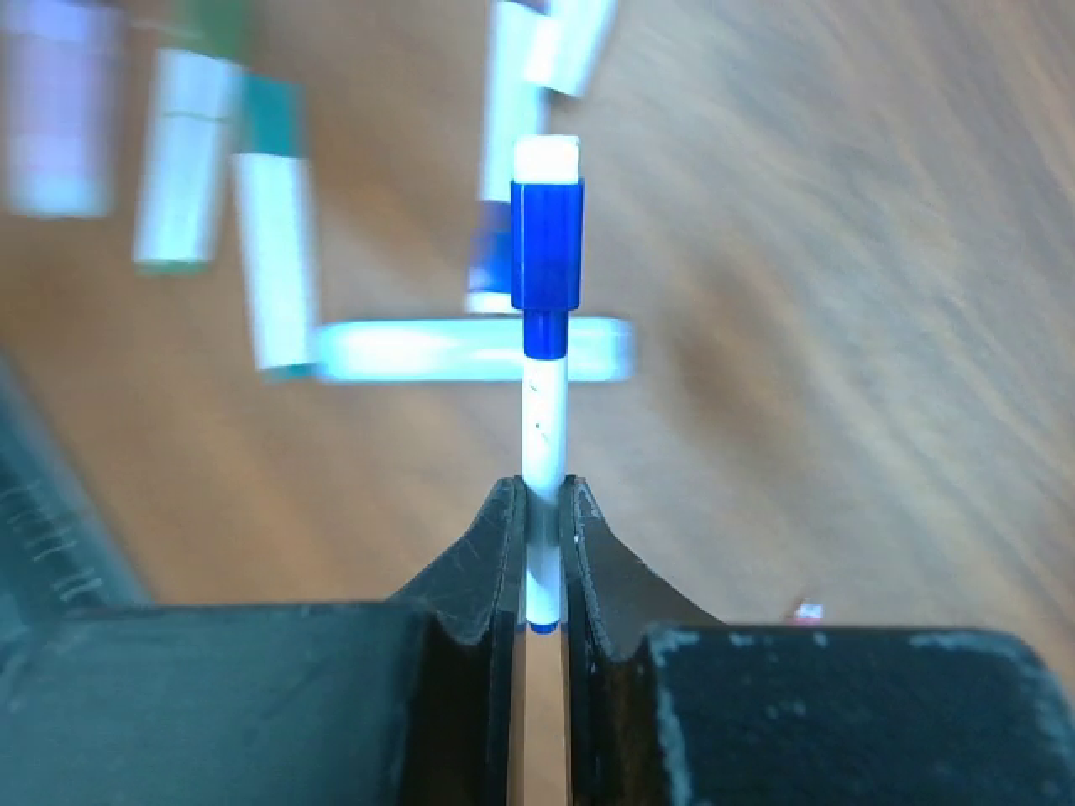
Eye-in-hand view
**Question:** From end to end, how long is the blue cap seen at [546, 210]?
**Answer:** 3.1 cm.

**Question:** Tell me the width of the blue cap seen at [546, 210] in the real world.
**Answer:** 1.2 cm.

